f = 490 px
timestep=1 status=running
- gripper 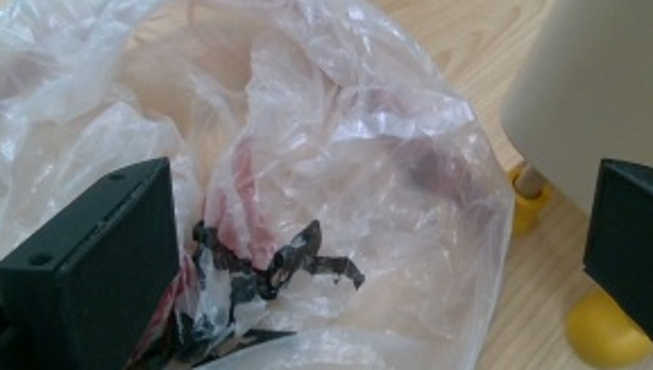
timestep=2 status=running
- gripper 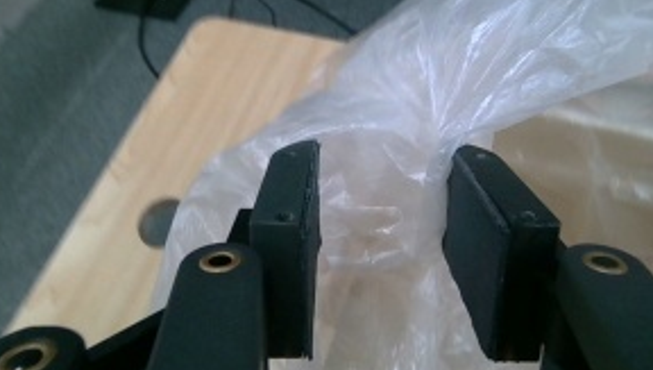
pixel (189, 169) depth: 19.0 inches
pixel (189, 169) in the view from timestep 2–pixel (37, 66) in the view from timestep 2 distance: 50.6 inches
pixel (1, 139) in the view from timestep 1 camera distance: 8.2 inches
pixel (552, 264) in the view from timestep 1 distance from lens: 10.4 inches
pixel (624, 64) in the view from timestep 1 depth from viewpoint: 5.9 inches
